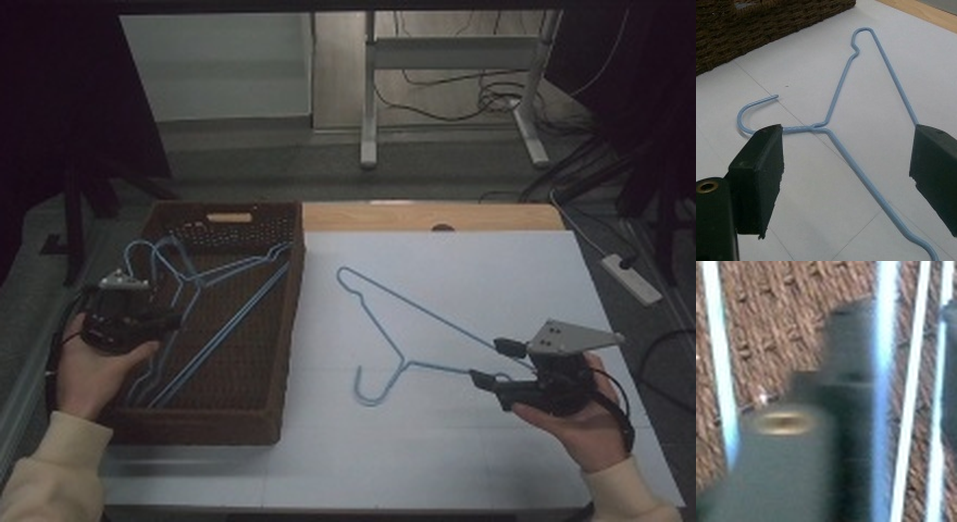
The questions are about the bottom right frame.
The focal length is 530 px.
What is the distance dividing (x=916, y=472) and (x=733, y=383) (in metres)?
0.079

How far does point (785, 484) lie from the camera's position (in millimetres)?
68

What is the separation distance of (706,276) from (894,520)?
0.421 feet

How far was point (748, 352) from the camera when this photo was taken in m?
0.218

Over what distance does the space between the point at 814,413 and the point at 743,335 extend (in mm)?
143

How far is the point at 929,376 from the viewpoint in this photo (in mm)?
214

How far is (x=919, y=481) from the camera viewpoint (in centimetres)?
19.9

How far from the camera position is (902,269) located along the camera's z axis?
0.762 ft

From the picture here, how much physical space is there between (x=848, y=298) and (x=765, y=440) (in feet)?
0.519

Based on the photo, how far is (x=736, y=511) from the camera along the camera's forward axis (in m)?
0.064

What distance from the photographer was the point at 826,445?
3.02 inches

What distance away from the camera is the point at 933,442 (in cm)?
20.4

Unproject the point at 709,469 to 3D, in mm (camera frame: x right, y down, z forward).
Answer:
(-43, 29, 201)

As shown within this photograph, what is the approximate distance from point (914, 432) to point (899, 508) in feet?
0.099

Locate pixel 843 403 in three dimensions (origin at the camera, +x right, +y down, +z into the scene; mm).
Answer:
(3, 2, 87)

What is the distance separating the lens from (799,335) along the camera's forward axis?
0.726ft

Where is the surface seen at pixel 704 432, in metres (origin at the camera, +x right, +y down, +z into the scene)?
(-0.046, 0.016, 0.207)
